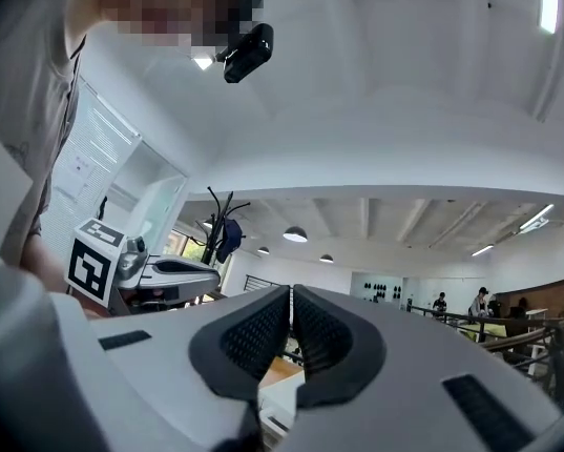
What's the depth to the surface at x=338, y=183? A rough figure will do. 1.3 m
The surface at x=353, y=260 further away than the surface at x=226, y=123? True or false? true
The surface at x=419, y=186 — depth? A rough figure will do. 1.0 m
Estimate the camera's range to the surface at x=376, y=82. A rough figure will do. 1.4 m
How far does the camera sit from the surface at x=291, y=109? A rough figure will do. 2.1 m
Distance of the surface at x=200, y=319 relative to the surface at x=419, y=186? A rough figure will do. 1.5 m
